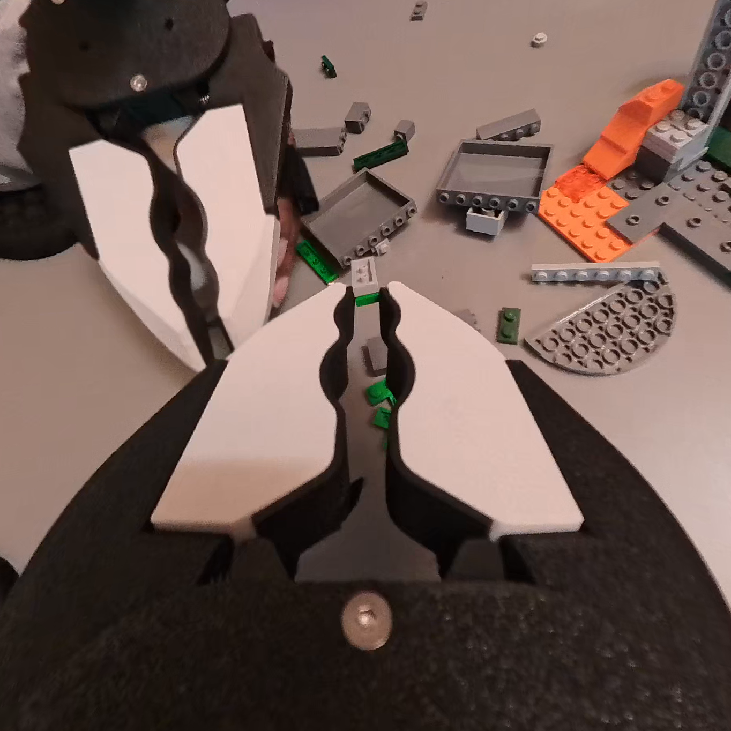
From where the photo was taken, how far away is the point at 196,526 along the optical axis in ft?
0.218

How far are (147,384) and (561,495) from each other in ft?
0.704

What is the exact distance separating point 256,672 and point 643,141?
23.0 centimetres

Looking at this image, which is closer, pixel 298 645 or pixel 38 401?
pixel 298 645

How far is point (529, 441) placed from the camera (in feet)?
0.257

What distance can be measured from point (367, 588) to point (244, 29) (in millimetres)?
176

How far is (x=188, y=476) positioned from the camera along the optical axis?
2.86 inches

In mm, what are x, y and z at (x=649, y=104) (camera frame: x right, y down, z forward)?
(118, -109, 167)

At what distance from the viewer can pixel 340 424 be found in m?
0.082

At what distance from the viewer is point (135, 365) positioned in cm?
23.4

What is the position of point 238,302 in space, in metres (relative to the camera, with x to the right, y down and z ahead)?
(-0.046, -0.023, 0.153)

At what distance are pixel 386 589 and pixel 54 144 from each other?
0.595 ft

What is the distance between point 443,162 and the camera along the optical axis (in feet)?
0.752

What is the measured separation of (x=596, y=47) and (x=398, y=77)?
11.6 centimetres

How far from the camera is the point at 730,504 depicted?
152 millimetres

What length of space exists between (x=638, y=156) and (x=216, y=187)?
187mm

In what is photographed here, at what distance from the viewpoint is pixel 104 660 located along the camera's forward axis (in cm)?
5.0

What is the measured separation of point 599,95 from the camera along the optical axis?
218 millimetres

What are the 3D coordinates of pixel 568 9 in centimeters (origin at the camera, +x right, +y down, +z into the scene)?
(12.6, -22.2, 24.4)
